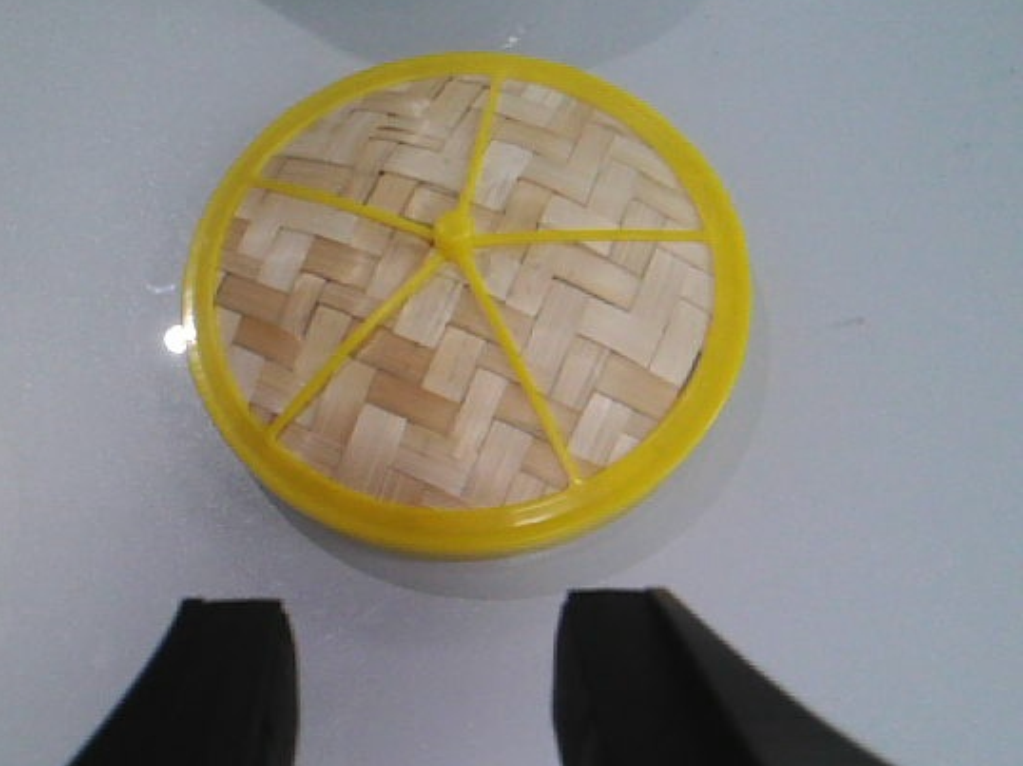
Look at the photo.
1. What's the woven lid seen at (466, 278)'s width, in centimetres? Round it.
22 centimetres
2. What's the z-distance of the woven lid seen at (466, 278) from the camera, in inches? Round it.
14 inches
